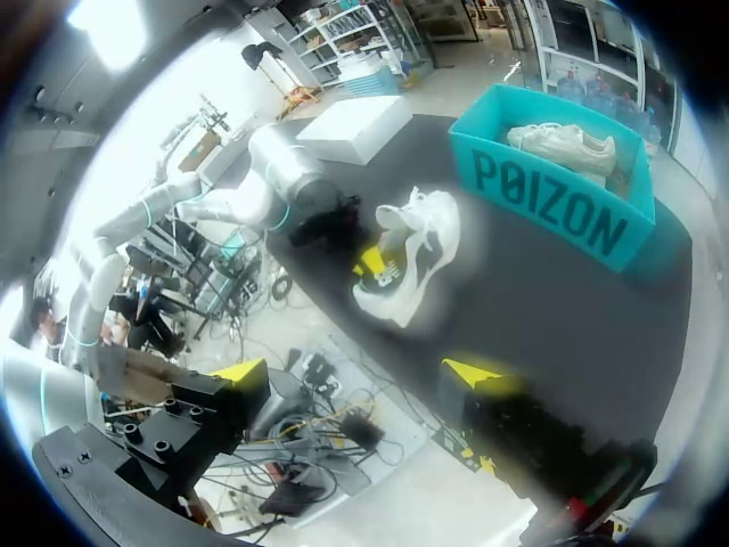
Could you estimate how far the spot at 423,91 is from the camera (cm)? -> Close to 225 cm.
Could you estimate how far the spot at 447,312 is from the camera (cm)? -> Close to 39 cm.
Could you estimate how far the spot at 383,169 is from the camera (cm)? -> Close to 64 cm.
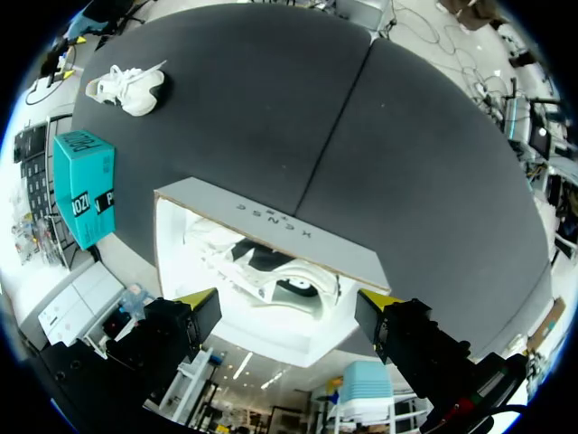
Could you estimate how far the spot at 159,183 is from the camera (cm)? -> Close to 34 cm.
Could you estimate how far the spot at 149,186 is from the camera (cm)? -> Close to 35 cm.
Could you estimate how far the spot at 160,170 is from the camera (cm)? -> Close to 33 cm.
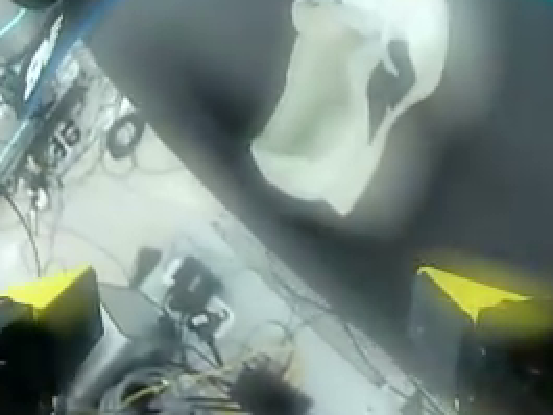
Could you estimate how far the spot at 437,42 is from the camera (cm)? -> Close to 40 cm.
Could you estimate how far the spot at 84,140 is from the camera (cm)? -> Close to 185 cm.
Could you estimate how far the spot at 234,353 is from the camera (cm)? -> Close to 114 cm.
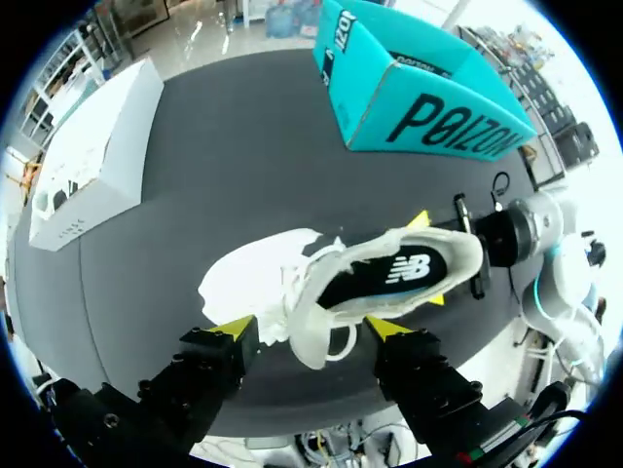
Could you estimate how far the spot at 334,197 is from the camera (cm)? -> Close to 26 cm.
Could you estimate how far the spot at 479,279 is from the camera (cm)? -> Close to 20 cm.
Could you estimate how far the spot at 252,93 is from the camera (cm)? -> Close to 27 cm.
